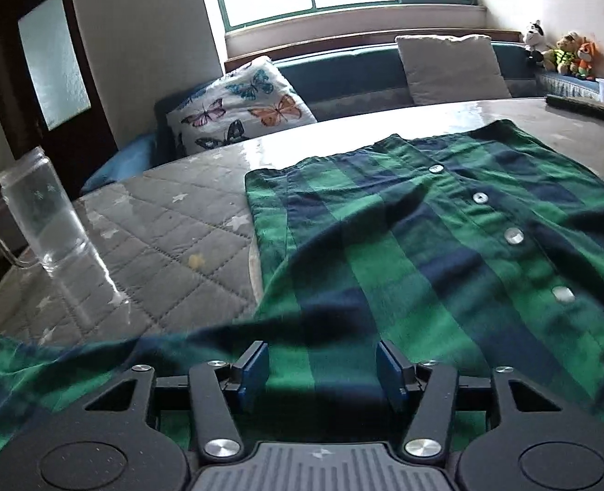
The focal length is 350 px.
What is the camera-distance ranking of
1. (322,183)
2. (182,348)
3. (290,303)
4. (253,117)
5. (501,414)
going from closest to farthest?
(501,414) → (182,348) → (290,303) → (322,183) → (253,117)

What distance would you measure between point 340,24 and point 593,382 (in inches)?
102.01

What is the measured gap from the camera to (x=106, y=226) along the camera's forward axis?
41.3cm

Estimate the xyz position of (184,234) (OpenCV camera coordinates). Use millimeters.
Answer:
(-117, -12, 330)

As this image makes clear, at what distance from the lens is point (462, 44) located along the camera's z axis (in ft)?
4.830

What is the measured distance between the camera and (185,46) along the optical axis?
163.1 centimetres

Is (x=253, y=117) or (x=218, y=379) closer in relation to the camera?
(x=218, y=379)

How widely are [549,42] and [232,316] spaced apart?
96.92 inches

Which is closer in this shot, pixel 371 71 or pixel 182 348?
pixel 182 348

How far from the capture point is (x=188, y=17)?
1.540 metres

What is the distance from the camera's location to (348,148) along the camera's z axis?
42.8cm

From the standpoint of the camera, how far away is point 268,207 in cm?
31.9

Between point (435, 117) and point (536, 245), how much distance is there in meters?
0.363

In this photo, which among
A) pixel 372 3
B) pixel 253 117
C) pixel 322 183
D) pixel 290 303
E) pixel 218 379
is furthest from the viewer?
pixel 372 3

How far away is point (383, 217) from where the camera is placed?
0.263 meters

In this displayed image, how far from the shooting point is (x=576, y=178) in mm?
256

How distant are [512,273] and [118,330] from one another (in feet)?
0.910

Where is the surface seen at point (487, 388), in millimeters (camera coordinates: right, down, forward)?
(53, 41, 82)

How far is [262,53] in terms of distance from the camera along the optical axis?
194.6cm

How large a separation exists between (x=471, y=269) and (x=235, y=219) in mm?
219

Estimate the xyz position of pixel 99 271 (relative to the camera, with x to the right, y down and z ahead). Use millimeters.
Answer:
(-212, 24, 313)

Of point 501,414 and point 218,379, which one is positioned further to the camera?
point 218,379

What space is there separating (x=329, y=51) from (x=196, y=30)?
82.3 cm
